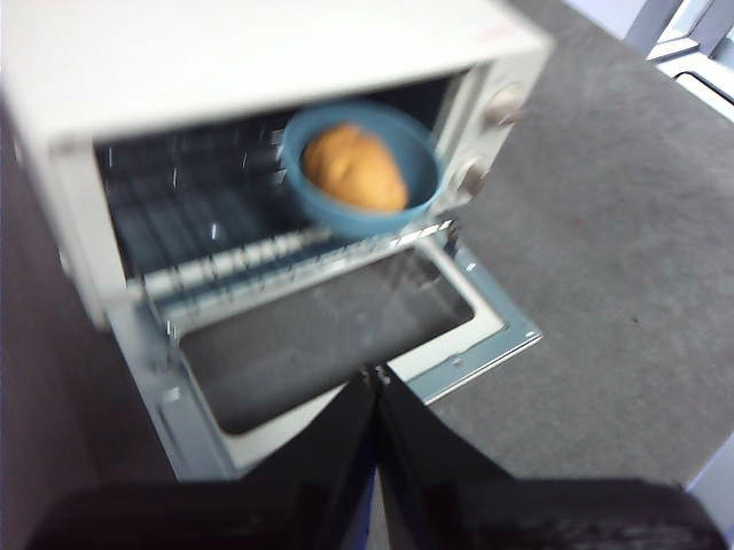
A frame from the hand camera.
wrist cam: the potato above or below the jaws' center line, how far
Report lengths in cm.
1.7 cm up

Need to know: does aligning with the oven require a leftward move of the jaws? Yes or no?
Yes

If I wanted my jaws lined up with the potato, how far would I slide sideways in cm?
2.1 cm to the left

